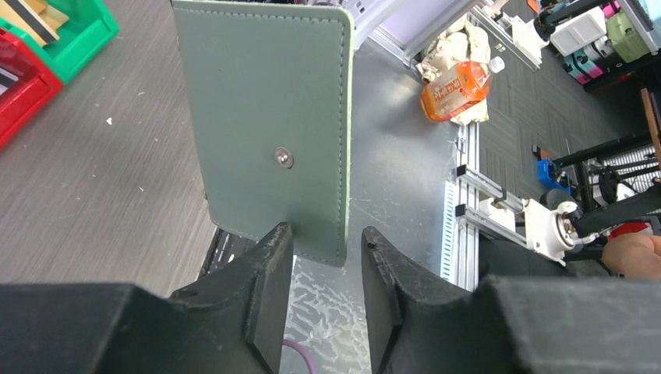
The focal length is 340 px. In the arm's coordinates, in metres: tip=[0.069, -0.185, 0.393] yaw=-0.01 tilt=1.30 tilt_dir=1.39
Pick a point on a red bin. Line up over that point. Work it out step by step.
Red bin: pixel (30, 85)
Going straight down, the gripper lands at: (315, 233)
Offset right in the picture: about -0.211 m
Offset up in the picture: about 0.220 m
Picture right, in the arm's axes = (cos(yaw), sin(yaw)) = (cos(-0.01), sin(-0.01)) = (1.000, -0.010)
Picture up, in the arm's axes = (-sin(yaw), cos(yaw)) = (0.010, 1.000)
Move = offset right * picture right + offset up * picture up = -0.211 * (1.000, -0.010) + 0.220 * (0.010, 1.000) = (-0.209, 0.222) m
New position = tip + move = (0.069, -0.185) + (-0.209, 0.222) = (-0.140, 0.037) m
Distance to move = sqrt((-0.209)^2 + 0.222^2) = 0.305 m
Already lined up (within 0.02 m)? 0.305 >= 0.02, so no
